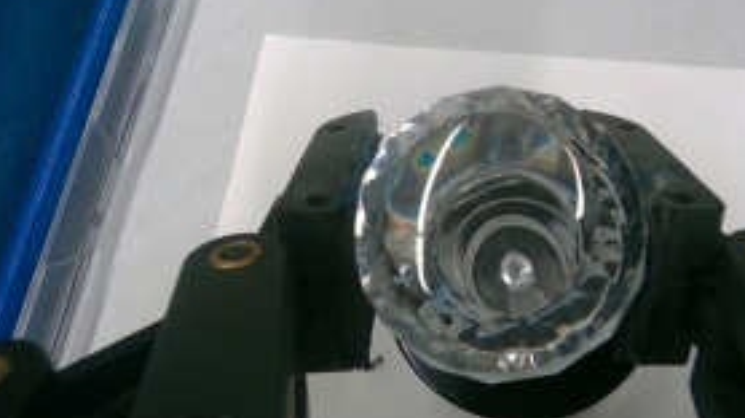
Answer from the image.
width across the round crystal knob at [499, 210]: 4.1 centimeters
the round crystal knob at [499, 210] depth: 8.7 centimeters
